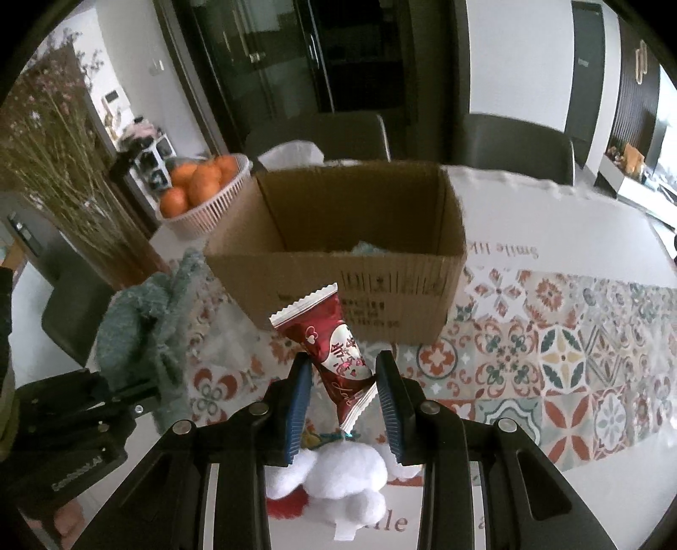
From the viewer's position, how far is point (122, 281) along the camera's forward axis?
34.4 cm

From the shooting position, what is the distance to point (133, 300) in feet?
0.32

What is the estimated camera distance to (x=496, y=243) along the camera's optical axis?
362 millimetres

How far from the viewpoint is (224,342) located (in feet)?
1.12

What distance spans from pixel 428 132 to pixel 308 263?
5.106ft

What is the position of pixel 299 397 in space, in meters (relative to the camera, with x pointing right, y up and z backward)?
(-0.016, -0.039, -0.089)

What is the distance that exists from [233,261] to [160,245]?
48.7cm

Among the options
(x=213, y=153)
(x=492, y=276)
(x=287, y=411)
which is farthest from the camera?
(x=213, y=153)

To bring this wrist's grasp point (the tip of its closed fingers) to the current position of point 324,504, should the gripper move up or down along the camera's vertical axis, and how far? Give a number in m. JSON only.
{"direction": "down", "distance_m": 0.140}

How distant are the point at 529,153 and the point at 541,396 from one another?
0.58 meters

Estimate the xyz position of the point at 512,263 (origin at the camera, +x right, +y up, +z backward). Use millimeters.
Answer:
(259, 43, -335)

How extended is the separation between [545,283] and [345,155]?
493 mm

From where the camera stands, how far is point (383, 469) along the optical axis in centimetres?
19.1

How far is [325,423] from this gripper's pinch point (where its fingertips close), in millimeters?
171

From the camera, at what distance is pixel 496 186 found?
44.6cm

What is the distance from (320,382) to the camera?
11.37 inches

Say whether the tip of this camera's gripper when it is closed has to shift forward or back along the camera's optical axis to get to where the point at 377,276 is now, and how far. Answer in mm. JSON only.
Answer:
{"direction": "forward", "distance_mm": 65}

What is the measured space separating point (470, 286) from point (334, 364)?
284 mm

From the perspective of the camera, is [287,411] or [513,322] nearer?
[287,411]

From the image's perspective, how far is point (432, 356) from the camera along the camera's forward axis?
284 mm

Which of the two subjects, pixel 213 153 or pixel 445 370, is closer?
pixel 445 370

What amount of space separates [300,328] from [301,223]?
269 millimetres

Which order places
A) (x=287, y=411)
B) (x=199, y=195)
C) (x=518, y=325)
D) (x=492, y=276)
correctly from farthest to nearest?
1. (x=199, y=195)
2. (x=492, y=276)
3. (x=518, y=325)
4. (x=287, y=411)

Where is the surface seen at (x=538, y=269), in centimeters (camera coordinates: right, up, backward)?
(30.4, 3.4, -32.1)

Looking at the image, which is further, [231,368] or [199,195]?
[199,195]

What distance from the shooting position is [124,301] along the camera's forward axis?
0.10m

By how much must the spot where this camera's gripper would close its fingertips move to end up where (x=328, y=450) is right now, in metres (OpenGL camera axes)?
(-0.013, -0.095, -0.058)
